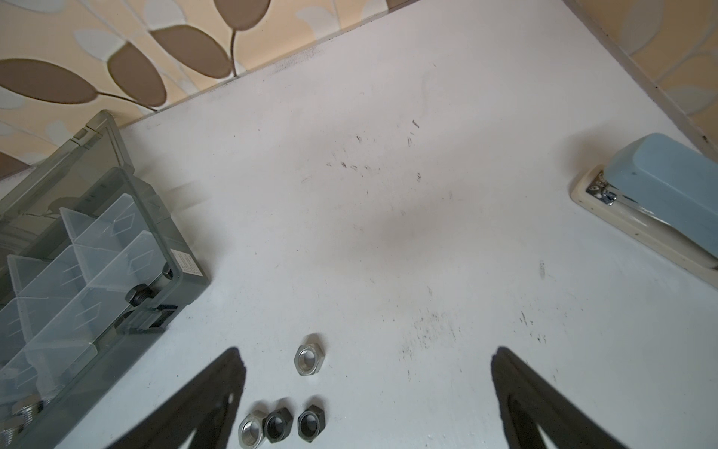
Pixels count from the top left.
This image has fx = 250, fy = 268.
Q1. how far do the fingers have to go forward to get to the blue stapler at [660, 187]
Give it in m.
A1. 0.10 m.

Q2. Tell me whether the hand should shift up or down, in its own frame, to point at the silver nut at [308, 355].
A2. Down.

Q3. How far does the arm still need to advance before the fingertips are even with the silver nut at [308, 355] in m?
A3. 0.10 m.

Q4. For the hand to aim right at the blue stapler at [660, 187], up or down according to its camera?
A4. Up.

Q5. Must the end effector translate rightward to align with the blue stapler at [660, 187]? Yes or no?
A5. Yes.

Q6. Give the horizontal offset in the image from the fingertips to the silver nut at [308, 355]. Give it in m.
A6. 0.06 m left.

